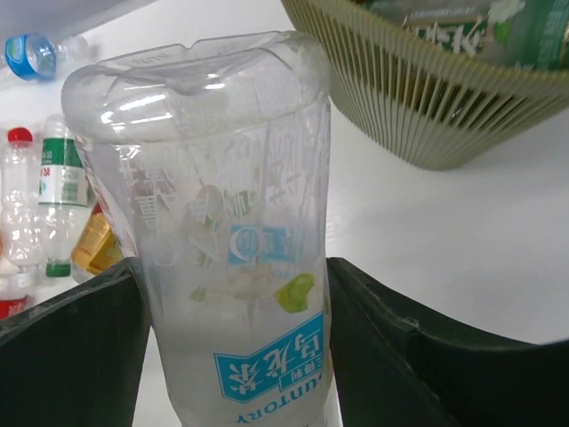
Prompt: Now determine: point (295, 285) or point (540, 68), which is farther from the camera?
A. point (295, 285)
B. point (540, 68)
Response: B.

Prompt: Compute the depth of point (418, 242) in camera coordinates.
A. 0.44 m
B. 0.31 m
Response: A.

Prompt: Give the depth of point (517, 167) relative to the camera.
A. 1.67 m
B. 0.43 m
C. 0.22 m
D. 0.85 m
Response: B.

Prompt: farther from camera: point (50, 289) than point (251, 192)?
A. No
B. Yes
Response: B.

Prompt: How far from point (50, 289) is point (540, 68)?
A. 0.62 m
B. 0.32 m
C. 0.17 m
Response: A.

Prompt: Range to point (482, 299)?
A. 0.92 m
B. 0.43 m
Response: B.

